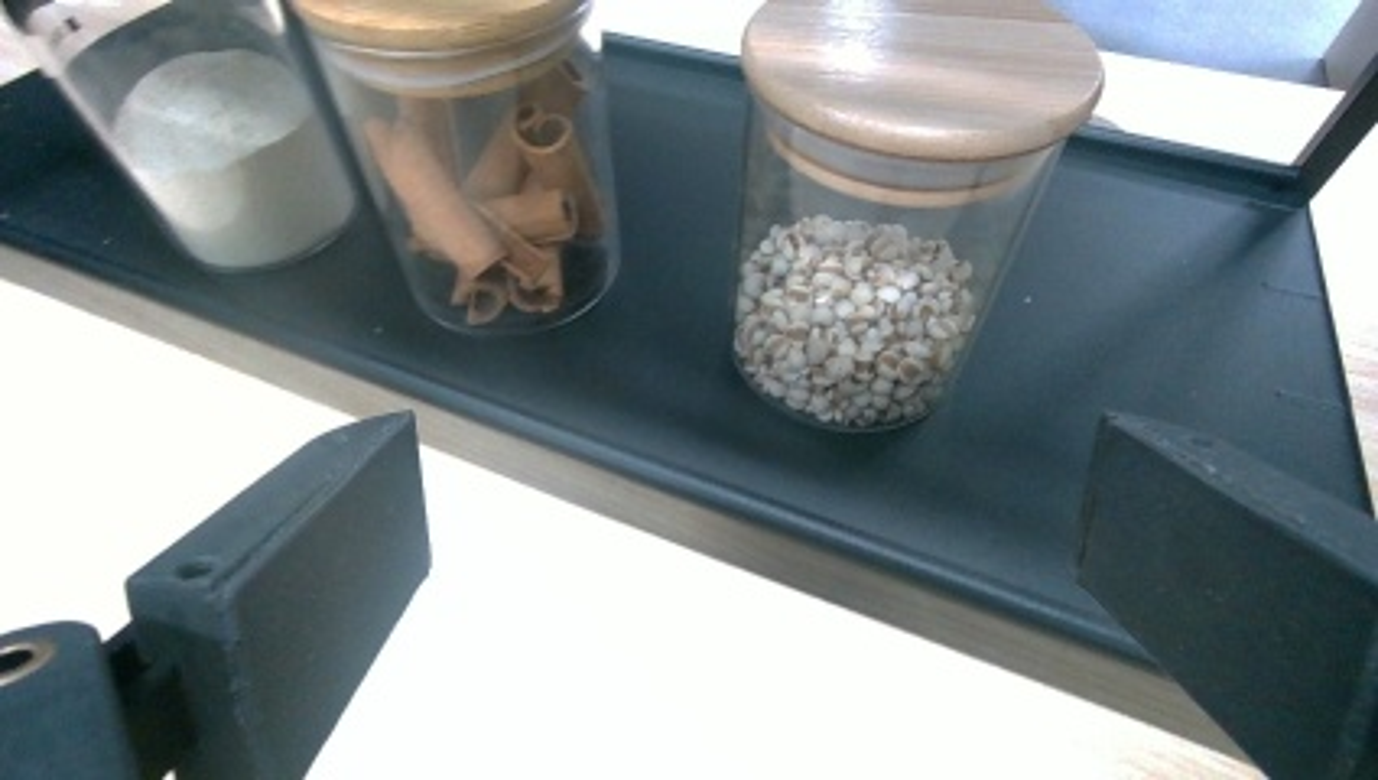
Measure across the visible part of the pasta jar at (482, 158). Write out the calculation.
Real span ~ 6.0 cm
Edges: (364, 171), (606, 145)
Span in pixels = sqrt((606 - 364)**2 + (171 - 145)**2) = 243 px
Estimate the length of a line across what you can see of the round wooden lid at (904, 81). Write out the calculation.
Real span ~ 6.2 cm
Edges: (749, 81), (1100, 81)
Span in pixels = 1100 - 749 = 351 px
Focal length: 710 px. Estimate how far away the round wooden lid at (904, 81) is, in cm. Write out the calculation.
Depth = focal length * real span / span in pixels = 710 * 6.2 / 351 = 12.5 cm
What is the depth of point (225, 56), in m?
0.181
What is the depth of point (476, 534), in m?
0.179
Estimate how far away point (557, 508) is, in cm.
18.3
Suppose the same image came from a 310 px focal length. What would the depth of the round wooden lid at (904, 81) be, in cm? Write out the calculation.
Depth = focal length * real span / span in pixels = 310 * 6.2 / 351 = 5.5 cm
